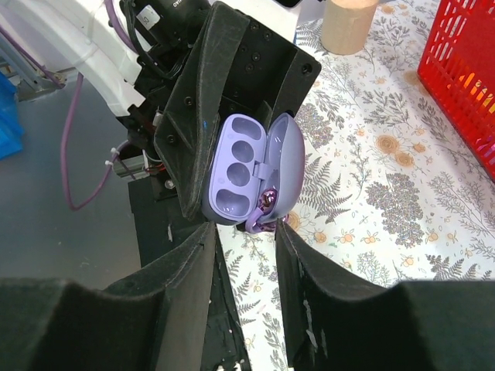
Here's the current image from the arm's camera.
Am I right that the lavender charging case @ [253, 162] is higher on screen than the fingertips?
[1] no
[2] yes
2
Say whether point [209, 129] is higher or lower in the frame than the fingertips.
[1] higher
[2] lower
1
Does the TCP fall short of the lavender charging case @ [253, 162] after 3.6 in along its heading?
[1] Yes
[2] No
2
